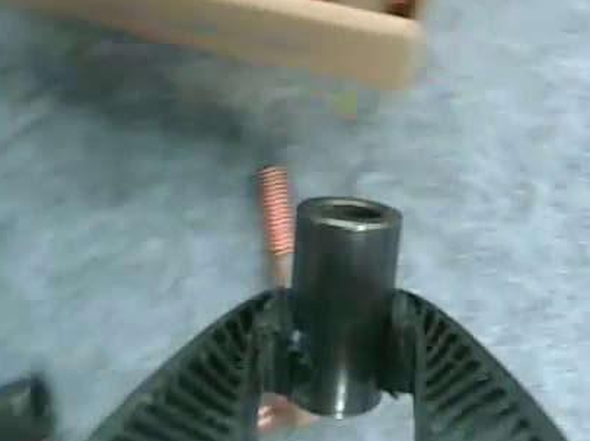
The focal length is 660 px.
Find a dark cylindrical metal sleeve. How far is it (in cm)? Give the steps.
Location: (345, 235)
Endpoints: (293, 304), (391, 311)
Size in the image = √((391 − 293)² + (311 − 304)²) = 98 px
Physical size ≈ 1.8 cm
Distance from the camera = focal length × physical size / size in the image = 660 × 1.8 / 98 = 12.1 cm
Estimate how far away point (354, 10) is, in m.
0.157
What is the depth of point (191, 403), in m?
0.093
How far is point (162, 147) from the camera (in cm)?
20.6
